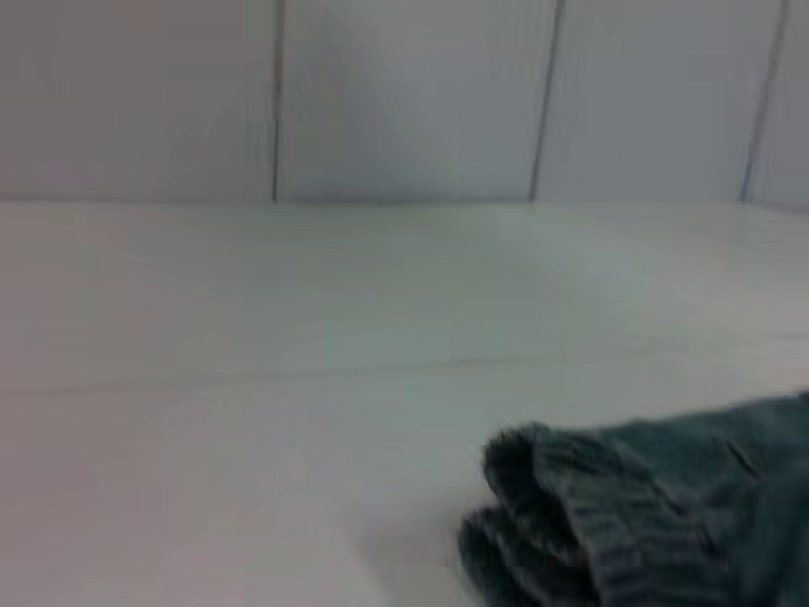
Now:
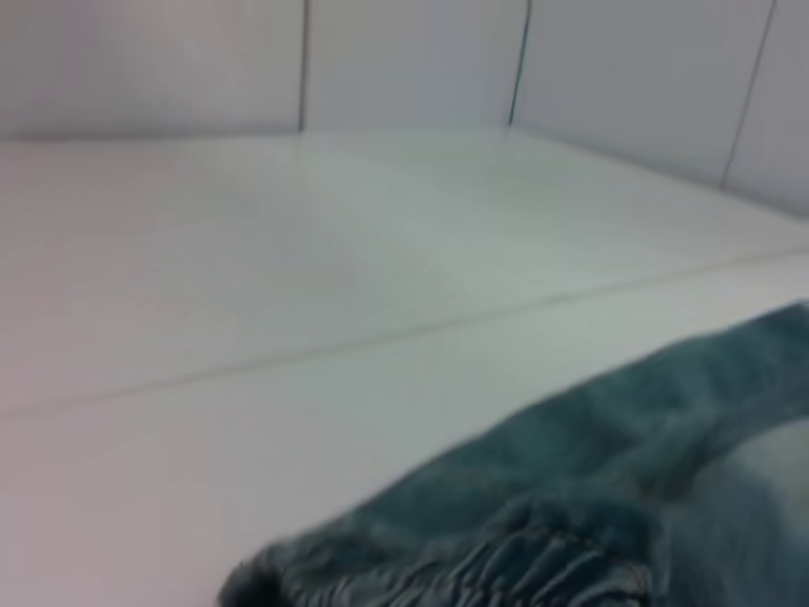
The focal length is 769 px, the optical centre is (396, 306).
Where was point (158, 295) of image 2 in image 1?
[411, 314]
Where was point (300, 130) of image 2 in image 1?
[531, 200]
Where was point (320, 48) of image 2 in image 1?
[555, 128]
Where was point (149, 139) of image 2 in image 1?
[399, 206]
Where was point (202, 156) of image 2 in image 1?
[443, 219]
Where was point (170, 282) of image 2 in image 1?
[420, 306]
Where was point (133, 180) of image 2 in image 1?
[386, 234]
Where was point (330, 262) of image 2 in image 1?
[559, 301]
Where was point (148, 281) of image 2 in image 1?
[402, 304]
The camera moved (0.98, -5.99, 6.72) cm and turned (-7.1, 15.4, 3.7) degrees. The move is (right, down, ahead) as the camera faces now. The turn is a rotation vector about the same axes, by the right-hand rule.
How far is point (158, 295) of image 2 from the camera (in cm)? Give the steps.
Match in image 1: (411, 314)
Lens distortion: small
Without the rotation = (411, 314) rotated by (7.1, -15.4, -3.7) degrees = (197, 222)
Parallax in y = 222 − 295 = -73 px
Pixels from centre = 222 − 306 = -84 px
Depth = (focal length × move down − pixels from centre × move ahead) / parallax = (769 × (-5.99) − (-84) × 6.72) / (-73) = (-4606.31 − (-564.48)) / (-73) = -4041.83 / (-73) = 55.4 cm
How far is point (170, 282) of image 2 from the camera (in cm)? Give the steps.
Match in image 1: (420, 306)
Lens distortion: small
Without the rotation = (420, 306) rotated by (7.1, -15.4, -3.7) degrees = (206, 214)
Parallax in y = 214 − 282 = -68 px
Pixels from centre = 214 − 306 = -92 px
Depth = (focal length × move down − pixels from centre × move ahead) / parallax = (769 × (-5.99) − (-92) × 6.72) / (-68) = (-4606.31 − (-618.24)) / (-68) = -3988.07 / (-68) = 58.6 cm
